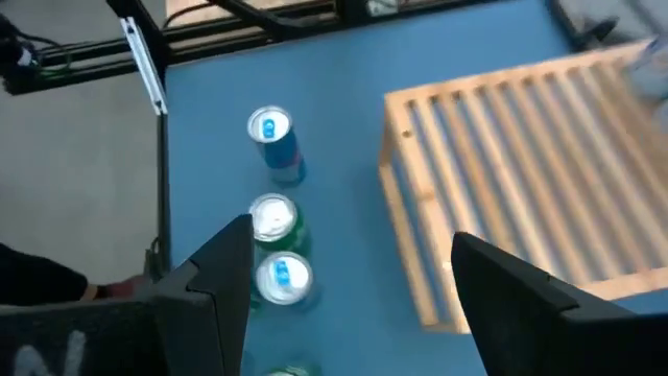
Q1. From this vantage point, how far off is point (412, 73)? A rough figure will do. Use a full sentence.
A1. From where the picture was taken, point (412, 73) is about 58 centimetres away.

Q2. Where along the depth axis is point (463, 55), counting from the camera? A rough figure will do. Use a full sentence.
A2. The range from the camera to point (463, 55) is 59 centimetres.

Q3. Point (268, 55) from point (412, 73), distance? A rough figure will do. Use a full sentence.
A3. Measured in 3D, the distance from point (268, 55) to point (412, 73) is 26 centimetres.

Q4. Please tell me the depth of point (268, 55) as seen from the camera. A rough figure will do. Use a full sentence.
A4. The estimated depth of point (268, 55) from the camera is 61 centimetres.

